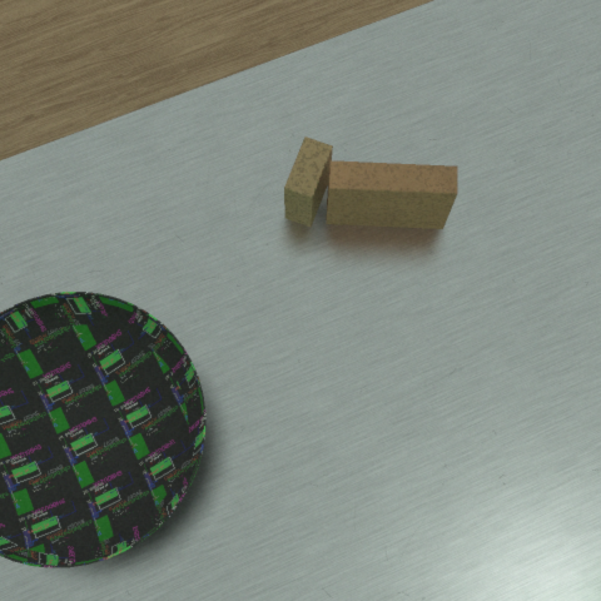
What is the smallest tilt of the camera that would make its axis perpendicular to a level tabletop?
16 degrees
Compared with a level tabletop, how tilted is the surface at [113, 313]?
62 degrees
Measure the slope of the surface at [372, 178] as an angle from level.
0 degrees
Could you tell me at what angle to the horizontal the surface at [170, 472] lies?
42 degrees
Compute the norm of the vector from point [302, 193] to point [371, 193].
6 centimeters
